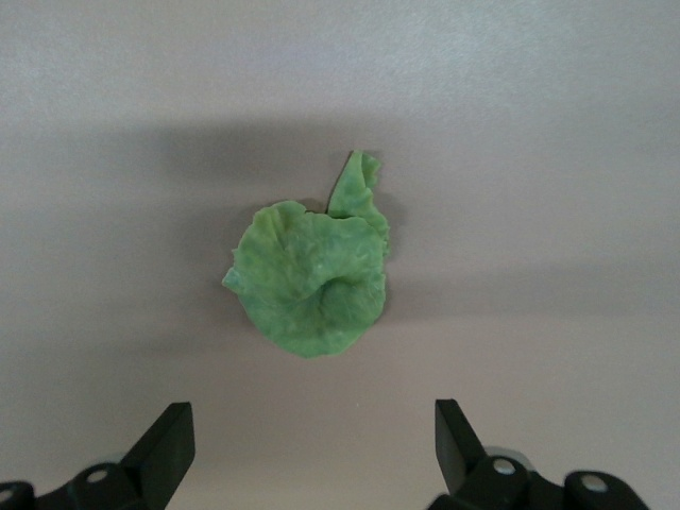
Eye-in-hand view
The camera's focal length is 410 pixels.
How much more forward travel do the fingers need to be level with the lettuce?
The remaining forward travel before the fingers are even with the lettuce is 0.077 m.

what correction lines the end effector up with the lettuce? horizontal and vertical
The lateral and vertical move bringing the gripper in line with the lettuce is 0.004 m to the left and 0.045 m up.

